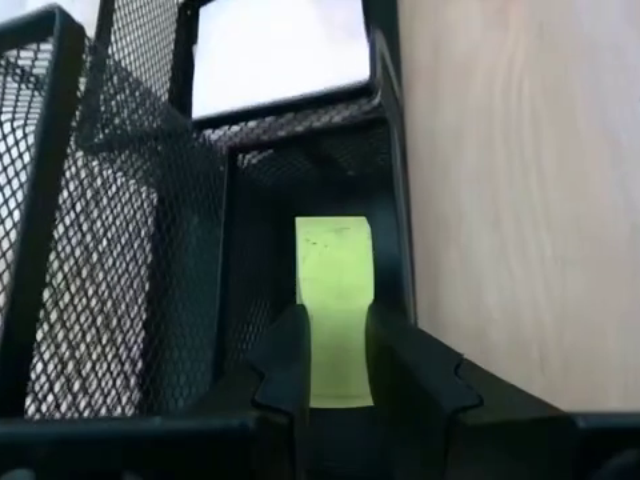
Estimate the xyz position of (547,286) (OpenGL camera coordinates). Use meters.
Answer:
(0.067, -0.014, -0.130)

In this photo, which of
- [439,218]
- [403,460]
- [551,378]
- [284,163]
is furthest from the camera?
[284,163]

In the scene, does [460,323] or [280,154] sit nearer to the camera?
[460,323]

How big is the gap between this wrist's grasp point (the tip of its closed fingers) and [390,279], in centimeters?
3.9

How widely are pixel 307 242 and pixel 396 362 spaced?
0.04 metres

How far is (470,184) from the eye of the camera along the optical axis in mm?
146

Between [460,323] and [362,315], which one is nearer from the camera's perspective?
[362,315]

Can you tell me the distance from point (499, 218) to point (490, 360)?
4.4 cm

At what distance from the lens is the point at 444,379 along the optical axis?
2.65 inches

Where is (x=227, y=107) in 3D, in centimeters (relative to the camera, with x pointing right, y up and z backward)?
(-3.5, 5.0, -16.1)

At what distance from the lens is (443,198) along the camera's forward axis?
0.15 m

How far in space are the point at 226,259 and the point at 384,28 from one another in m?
0.11

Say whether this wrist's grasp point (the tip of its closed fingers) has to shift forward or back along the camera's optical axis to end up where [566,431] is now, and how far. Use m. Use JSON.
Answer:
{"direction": "back", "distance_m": 0.073}

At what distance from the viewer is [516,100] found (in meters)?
0.15

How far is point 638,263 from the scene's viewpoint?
12.4 cm

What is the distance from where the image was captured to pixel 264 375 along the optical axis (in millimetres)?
68

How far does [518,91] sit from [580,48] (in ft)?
0.07

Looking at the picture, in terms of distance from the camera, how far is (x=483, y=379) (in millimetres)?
68

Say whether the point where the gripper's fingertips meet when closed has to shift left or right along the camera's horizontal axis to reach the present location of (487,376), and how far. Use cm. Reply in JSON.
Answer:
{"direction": "right", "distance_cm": 2.2}

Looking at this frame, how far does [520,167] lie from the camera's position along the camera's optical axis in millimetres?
142

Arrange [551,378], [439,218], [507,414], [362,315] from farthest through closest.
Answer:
1. [439,218]
2. [551,378]
3. [362,315]
4. [507,414]

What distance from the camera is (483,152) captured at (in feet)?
0.48

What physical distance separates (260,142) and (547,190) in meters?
0.10

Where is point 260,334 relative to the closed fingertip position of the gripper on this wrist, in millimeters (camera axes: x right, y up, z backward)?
(-25, -13, -42)

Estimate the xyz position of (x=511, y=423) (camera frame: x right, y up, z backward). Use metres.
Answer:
(0.020, -0.019, -0.045)
